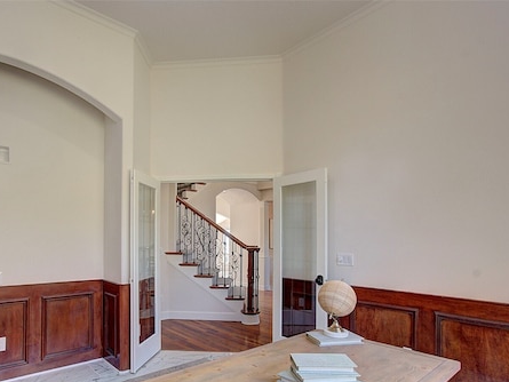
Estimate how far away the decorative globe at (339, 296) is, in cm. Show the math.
Endpoints: (317, 298), (357, 298)
Actual span ~ 22.0 cm
Span in pixels = 357 - 317 = 40 px
Focal length ~ 320 px
Distance from the camera = focal length * actual span / span in pixels = 320 * 22.0 / 40 = 176.0 cm
